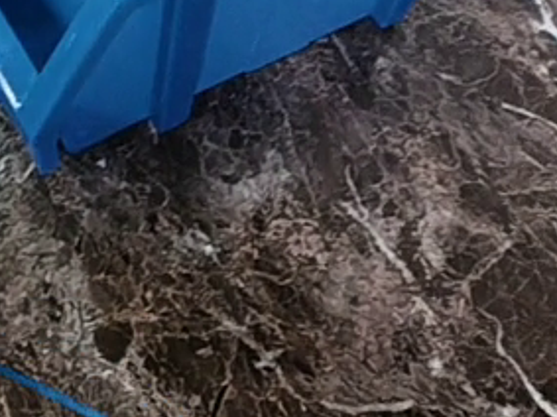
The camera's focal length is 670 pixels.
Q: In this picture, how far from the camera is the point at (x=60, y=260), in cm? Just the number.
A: 27
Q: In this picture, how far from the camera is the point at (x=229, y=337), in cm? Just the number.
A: 27
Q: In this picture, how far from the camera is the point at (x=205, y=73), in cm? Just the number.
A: 29
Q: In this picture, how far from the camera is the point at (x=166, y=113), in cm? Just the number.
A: 28
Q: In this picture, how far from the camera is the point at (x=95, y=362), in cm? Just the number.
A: 26
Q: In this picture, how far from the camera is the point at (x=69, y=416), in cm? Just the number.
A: 24
